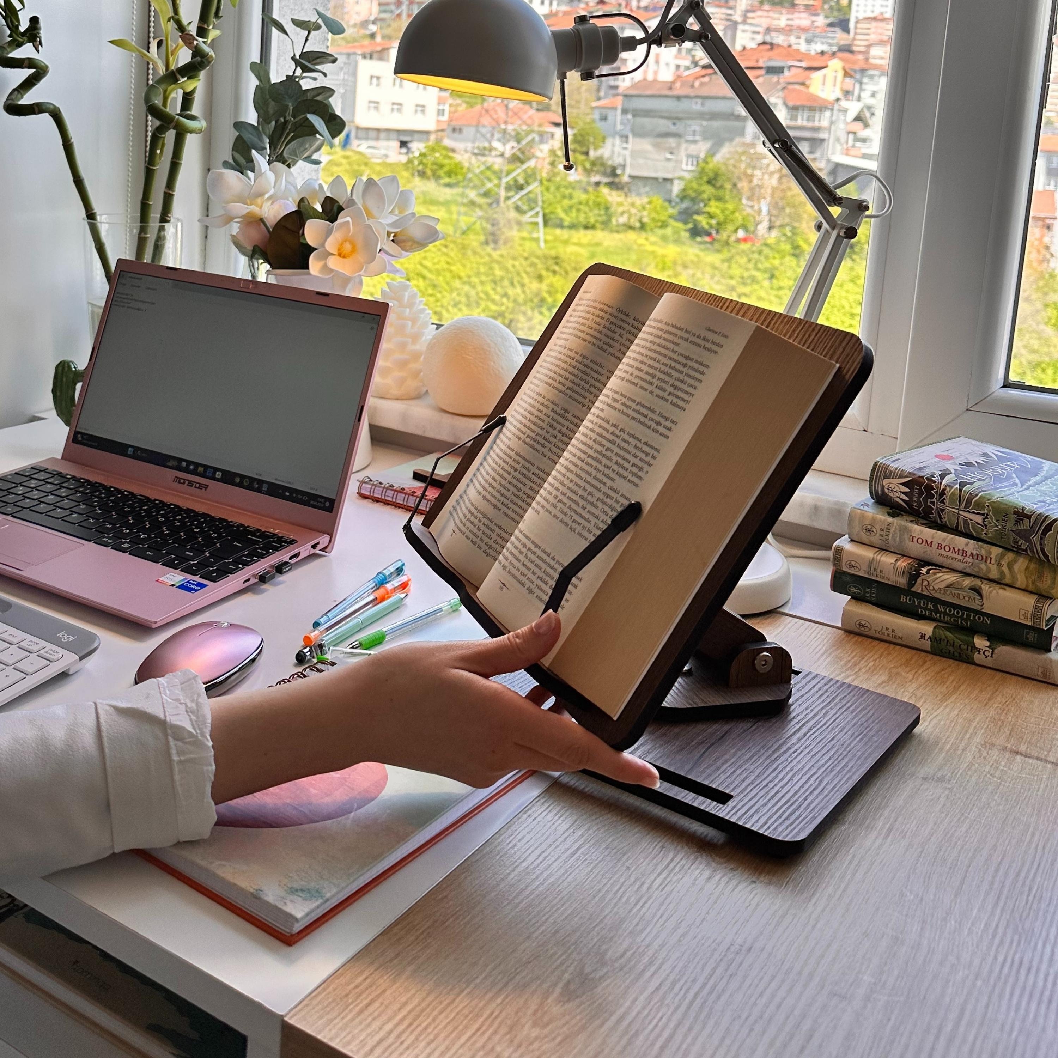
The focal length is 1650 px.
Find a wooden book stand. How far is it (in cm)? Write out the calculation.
Pixel: (717, 658)
Edge pixels: (658, 281), (772, 853)
Size in the image = √((772 − 658)² + (853 − 281)²) = 583 px
Real size ≈ 35.7 cm
Distance = focal length × real size / size in the image = 1650 × 35.7 / 583 = 101.0 cm
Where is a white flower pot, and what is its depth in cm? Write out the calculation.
Pixel: (328, 287)
Edge pixels: (298, 270), (370, 460)
Size in the image = √((370 − 298)² + (460 − 270)²) = 203 px
Real size ≈ 18.6 cm
Distance = focal length × real size / size in the image = 1650 × 18.6 / 203 = 151.2 cm
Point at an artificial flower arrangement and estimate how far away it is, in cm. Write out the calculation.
Pixel: (321, 223)
Edge pixels: (211, 196), (439, 240)
Size in the image = √((439 − 211)² + (240 − 196)²) = 232 px
Real size ≈ 21.2 cm
Distance = focal length × real size / size in the image = 1650 × 21.2 / 232 = 150.8 cm
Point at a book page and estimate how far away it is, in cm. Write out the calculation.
Pixel: (618, 458)
Edge pixels: (507, 626), (716, 309)
Size in the image = √((716 − 507)² + (626 − 309)²) = 380 px
Real size ≈ 21.9 cm
Distance = focal length × real size / size in the image = 1650 × 21.9 / 380 = 95.1 cm
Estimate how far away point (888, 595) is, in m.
1.238
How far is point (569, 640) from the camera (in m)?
0.929
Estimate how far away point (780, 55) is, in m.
1.534
